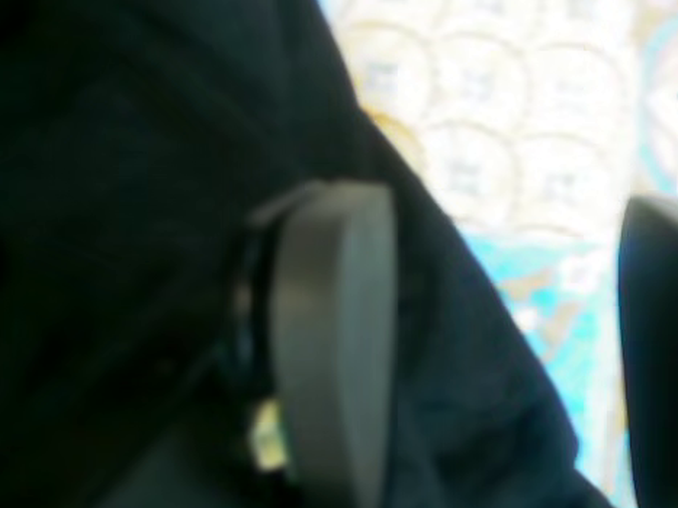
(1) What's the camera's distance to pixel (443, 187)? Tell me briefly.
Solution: Pixel (443, 187) appears at a camera distance of 9.0in.
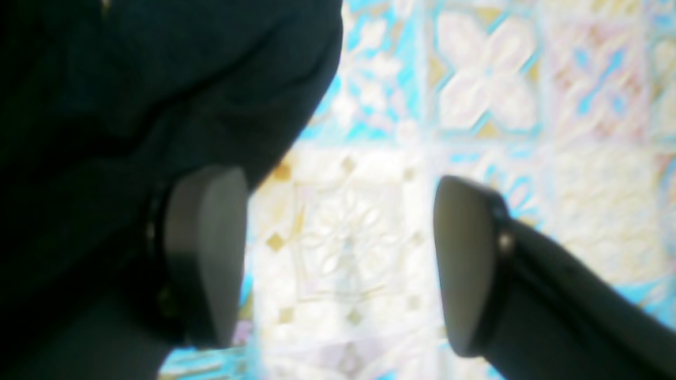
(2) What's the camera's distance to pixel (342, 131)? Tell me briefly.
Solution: Pixel (342, 131) appears at a camera distance of 7.9in.
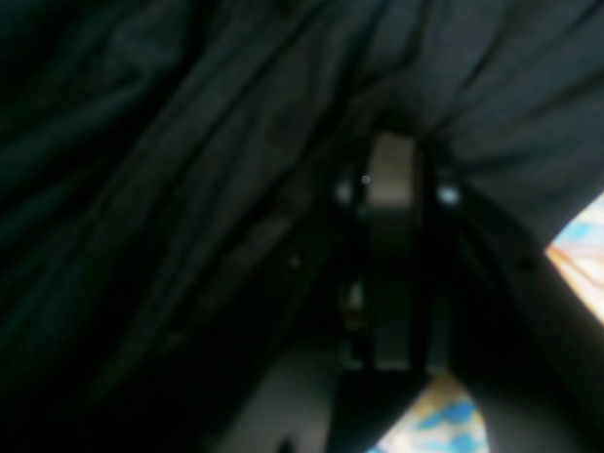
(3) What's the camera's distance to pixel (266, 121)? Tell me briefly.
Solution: Pixel (266, 121) appears at a camera distance of 4.1in.
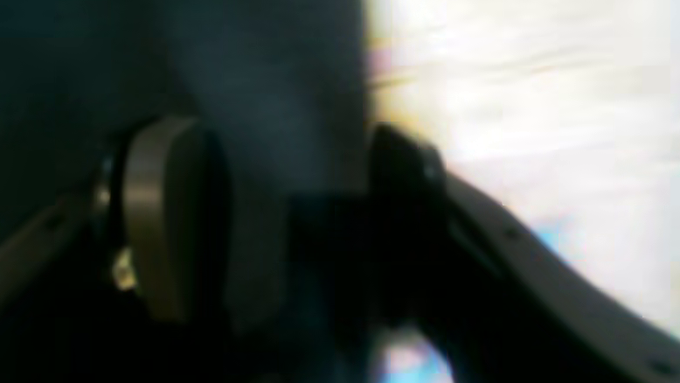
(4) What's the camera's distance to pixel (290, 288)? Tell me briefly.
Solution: Pixel (290, 288) appears at a camera distance of 4.2in.
